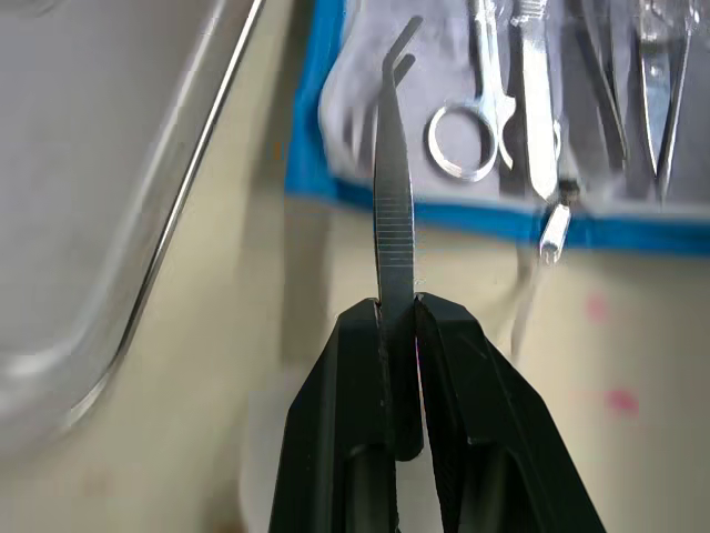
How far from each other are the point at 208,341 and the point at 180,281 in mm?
23

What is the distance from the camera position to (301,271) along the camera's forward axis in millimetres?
147

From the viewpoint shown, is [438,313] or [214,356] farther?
[214,356]

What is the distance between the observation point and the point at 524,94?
0.467 feet

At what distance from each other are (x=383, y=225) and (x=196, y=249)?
8.1cm

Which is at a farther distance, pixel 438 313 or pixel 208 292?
pixel 208 292

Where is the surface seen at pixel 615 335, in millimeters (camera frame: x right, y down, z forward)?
(84, 23, 139)

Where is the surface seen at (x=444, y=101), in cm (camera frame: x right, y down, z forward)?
(2.9, -5.3, 14.2)

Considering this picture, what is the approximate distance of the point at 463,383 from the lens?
0.067 m

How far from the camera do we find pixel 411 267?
0.310ft

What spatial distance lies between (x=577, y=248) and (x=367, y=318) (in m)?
0.091

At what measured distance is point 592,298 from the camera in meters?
0.141

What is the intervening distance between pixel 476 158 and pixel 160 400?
0.425 feet

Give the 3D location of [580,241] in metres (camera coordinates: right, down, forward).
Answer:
(0.072, -0.007, 0.138)

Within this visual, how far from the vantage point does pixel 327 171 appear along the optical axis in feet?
0.430

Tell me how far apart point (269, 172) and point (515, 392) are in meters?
0.114

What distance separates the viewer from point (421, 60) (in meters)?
0.144

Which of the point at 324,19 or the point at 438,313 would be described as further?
the point at 324,19

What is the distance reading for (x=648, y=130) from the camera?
0.140m

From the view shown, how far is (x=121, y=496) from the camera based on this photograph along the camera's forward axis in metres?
0.139

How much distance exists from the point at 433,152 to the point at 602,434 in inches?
4.07
